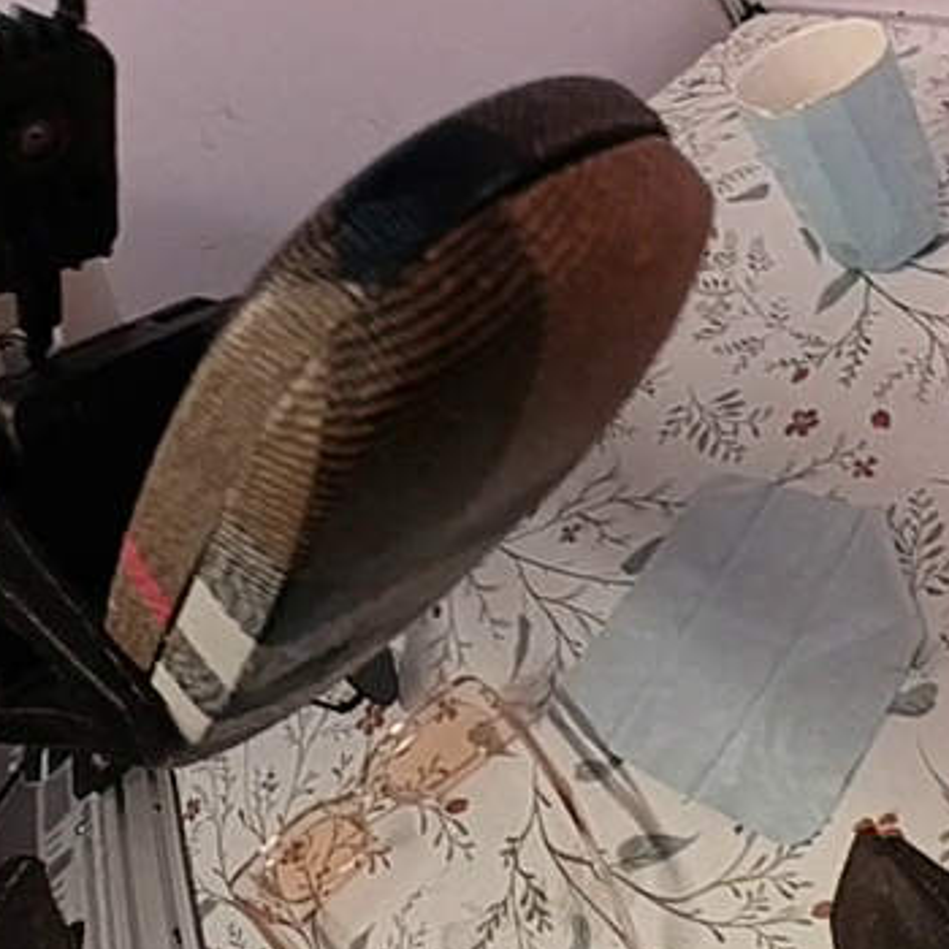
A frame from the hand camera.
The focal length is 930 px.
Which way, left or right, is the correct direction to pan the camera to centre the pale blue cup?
right
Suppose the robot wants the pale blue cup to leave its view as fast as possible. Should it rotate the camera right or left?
left
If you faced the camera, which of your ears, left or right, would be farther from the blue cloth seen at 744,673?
right
